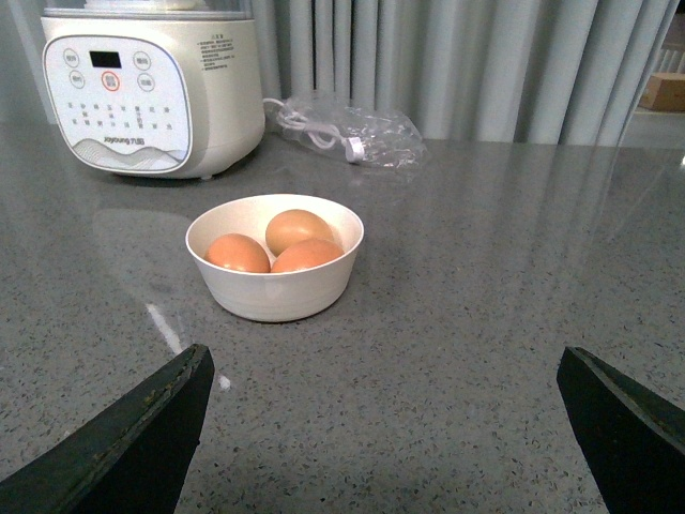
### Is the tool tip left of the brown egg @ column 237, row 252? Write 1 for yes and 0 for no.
0

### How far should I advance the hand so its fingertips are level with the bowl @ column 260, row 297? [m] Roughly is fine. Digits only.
0.13

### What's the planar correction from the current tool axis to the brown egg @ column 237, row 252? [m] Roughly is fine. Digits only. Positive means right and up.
-0.08, -0.06

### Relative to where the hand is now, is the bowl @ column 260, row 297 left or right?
left

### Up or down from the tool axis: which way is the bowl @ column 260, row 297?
down

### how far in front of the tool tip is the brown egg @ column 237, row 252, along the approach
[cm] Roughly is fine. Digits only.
16

